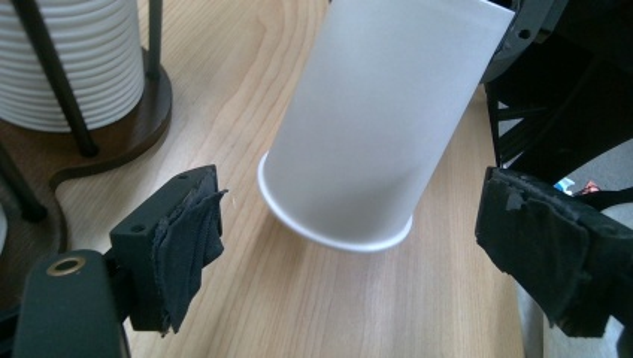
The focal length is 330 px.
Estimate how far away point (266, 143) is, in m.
0.220
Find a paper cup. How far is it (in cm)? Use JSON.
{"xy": [403, 51], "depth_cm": 9.9}
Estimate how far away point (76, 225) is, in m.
0.154
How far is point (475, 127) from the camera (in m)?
0.326
